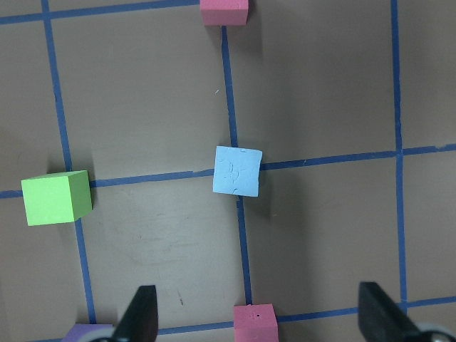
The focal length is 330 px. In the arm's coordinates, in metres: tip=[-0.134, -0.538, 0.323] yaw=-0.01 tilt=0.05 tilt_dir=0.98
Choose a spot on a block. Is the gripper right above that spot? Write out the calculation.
Block: pixel (55, 197)
Where the gripper would land: (233, 196)
Error right in the image ≈ -0.227 m
Error up in the image ≈ 0.012 m
Image right, in the arm's axes = (cos(yaw), sin(yaw)) = (cos(-0.01), sin(-0.01)) = (1.000, -0.010)
Image up, in the arm's axes = (-sin(yaw), cos(yaw)) = (0.010, 1.000)
Move = error right × image right + error up × image up = -0.227 × (1.000, -0.010) + 0.012 × (0.010, 1.000) = (-0.227, 0.014) m
New position = tip + move = (-0.134, -0.538) + (-0.227, 0.014) = (-0.361, -0.524) m
Length of the move = √((-0.227)² + 0.014²) = 0.227 m
Lined up (within 0.02 m)? 0.227 ≥ 0.02, so no
